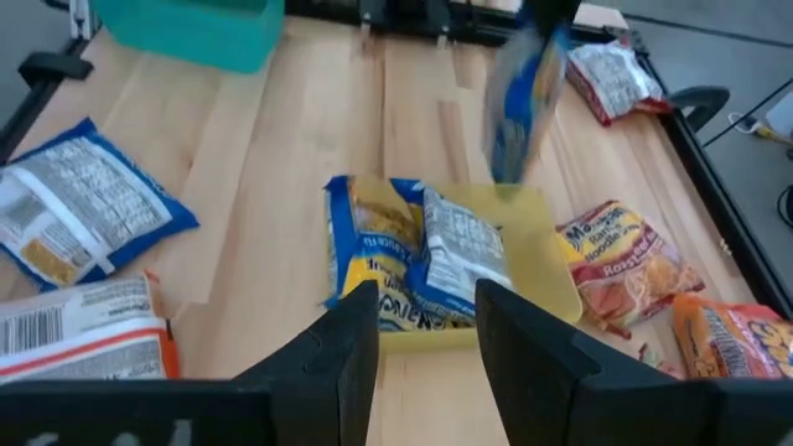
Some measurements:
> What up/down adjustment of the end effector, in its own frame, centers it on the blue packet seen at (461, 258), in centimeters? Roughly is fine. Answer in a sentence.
The gripper's vertical error to the blue packet seen at (461, 258), expressed in its own frame, is 7 cm down.
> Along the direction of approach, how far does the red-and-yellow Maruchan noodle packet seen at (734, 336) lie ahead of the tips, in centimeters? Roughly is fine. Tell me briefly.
19 cm forward.
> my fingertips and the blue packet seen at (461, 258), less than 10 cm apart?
no
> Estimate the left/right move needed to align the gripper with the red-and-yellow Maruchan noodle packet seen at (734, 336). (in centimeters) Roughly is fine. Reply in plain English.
28 cm right to line up with the red-and-yellow Maruchan noodle packet seen at (734, 336).
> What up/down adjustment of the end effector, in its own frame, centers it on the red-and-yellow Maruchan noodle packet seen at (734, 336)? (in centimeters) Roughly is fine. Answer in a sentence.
The TCP, moving up or down in the gripper frame to center on the red-and-yellow Maruchan noodle packet seen at (734, 336), needs to go 15 cm down.
